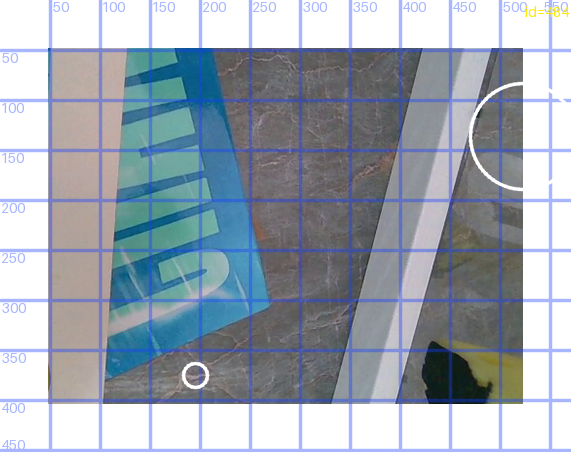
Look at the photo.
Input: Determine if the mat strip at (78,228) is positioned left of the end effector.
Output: Yes
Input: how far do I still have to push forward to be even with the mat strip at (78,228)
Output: 5.7cm more.
